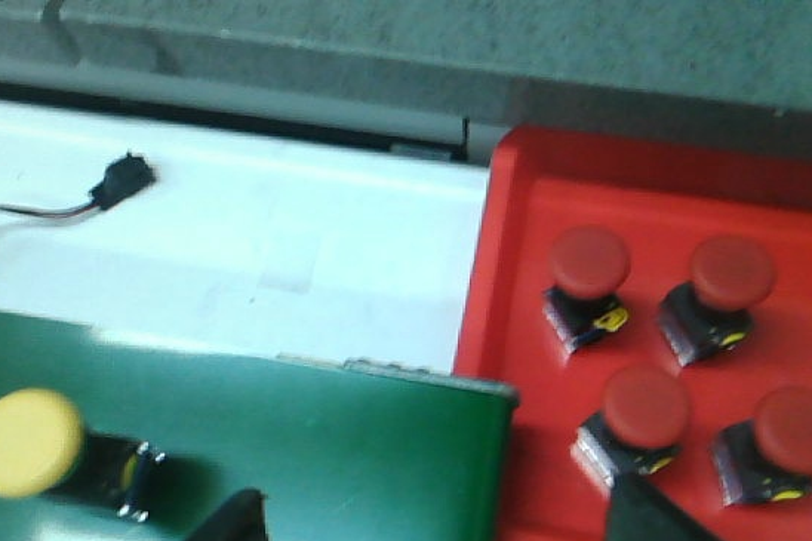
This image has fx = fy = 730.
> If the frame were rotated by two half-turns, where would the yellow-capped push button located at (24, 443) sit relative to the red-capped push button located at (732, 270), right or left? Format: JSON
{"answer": "left"}
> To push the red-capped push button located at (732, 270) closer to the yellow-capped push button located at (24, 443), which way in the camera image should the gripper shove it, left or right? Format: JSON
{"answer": "left"}
